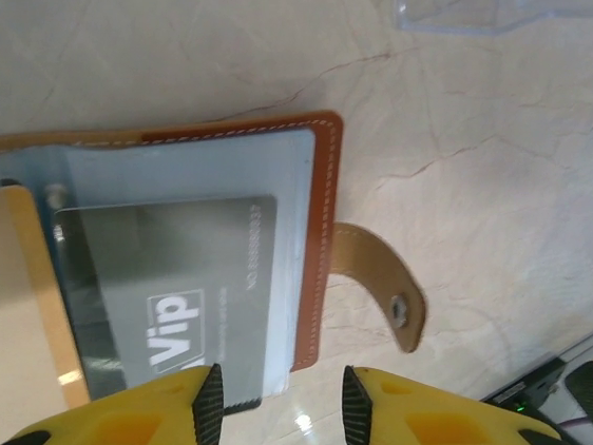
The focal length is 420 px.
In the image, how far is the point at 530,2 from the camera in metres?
0.117

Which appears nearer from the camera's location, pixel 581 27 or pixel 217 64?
pixel 217 64

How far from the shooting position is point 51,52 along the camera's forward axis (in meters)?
0.086

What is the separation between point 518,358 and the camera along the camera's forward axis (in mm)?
374

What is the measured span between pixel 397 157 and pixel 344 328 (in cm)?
8.5

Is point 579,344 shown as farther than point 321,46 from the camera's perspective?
Yes

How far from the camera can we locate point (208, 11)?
3.95 inches

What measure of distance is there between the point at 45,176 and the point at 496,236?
226 mm

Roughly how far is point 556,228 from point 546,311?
4.22 inches

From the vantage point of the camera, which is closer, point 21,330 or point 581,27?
point 21,330

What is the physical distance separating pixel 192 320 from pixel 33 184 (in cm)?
5.5

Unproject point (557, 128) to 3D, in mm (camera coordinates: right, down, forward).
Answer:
(135, -49, 219)

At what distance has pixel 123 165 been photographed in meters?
0.094

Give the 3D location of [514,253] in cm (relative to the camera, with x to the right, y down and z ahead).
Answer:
(13.6, 2.0, 26.3)

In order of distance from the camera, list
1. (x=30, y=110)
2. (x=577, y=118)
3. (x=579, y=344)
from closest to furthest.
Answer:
(x=30, y=110) → (x=577, y=118) → (x=579, y=344)

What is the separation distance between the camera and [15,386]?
0.105 metres

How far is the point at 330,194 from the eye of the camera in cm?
13.3

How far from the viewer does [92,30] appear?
89 millimetres

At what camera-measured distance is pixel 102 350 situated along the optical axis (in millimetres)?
114

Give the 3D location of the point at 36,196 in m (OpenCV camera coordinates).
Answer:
(-0.057, -0.006, 0.089)

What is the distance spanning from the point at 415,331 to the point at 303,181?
54 millimetres

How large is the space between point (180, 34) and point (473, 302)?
235mm

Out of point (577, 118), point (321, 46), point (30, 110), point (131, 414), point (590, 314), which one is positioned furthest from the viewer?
point (590, 314)
